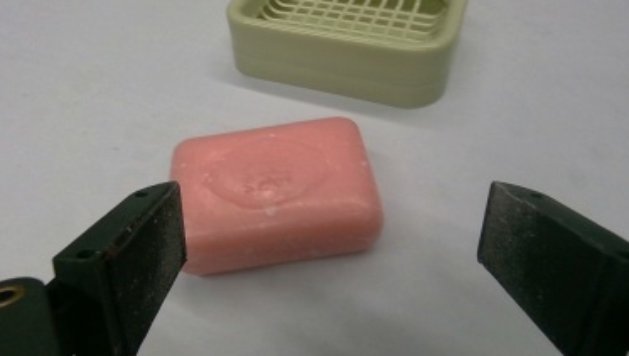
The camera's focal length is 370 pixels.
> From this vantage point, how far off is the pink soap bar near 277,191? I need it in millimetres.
130 millimeters.
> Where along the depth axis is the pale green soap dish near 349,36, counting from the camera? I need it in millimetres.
176 millimeters.
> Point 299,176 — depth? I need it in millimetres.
134 millimeters.
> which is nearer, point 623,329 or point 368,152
Point 623,329.
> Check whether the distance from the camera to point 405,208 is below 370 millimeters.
Yes.
